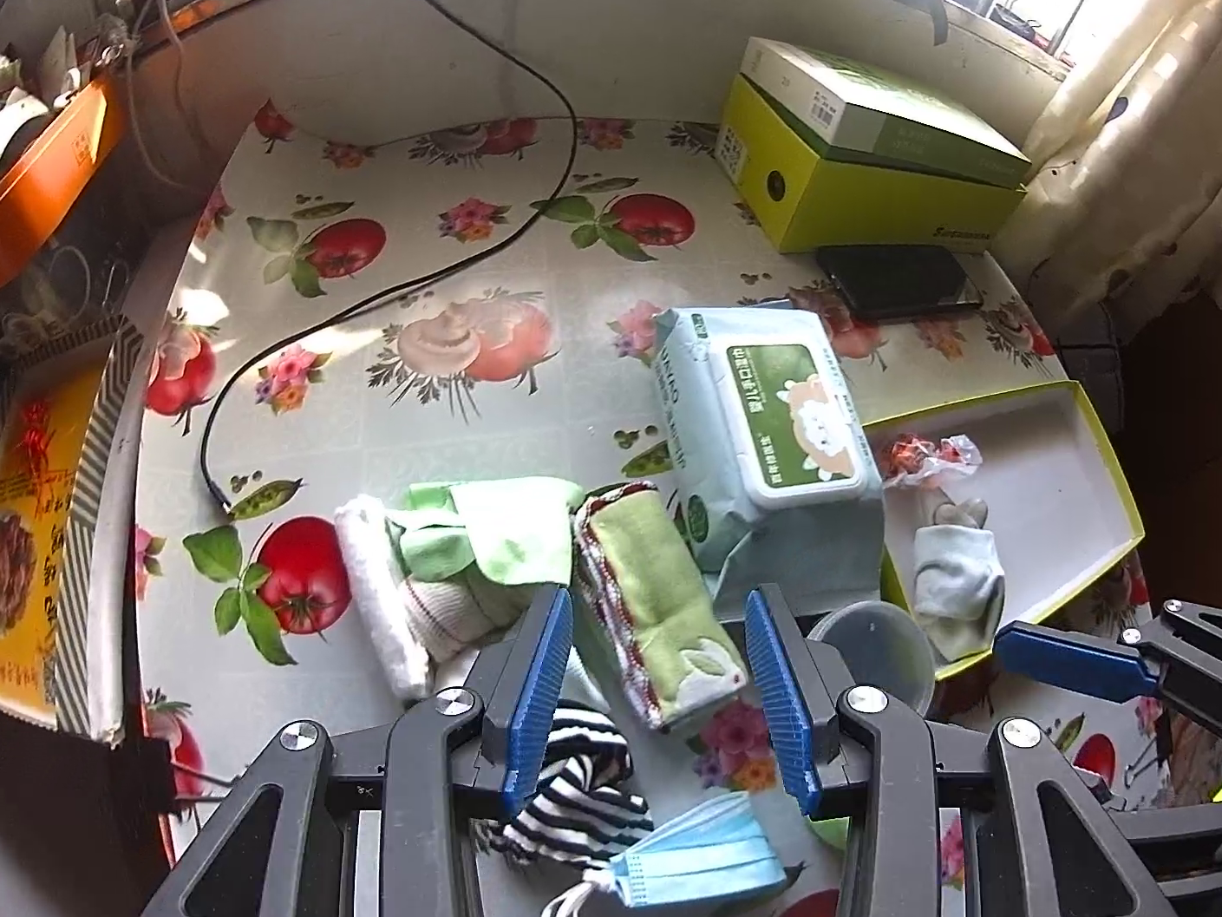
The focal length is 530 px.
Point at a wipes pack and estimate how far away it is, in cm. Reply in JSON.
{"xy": [766, 439], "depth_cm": 24.3}
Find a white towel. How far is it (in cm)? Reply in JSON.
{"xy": [958, 579], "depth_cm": 25.4}
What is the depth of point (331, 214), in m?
0.35
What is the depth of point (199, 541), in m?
0.24
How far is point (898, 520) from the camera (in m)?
0.30
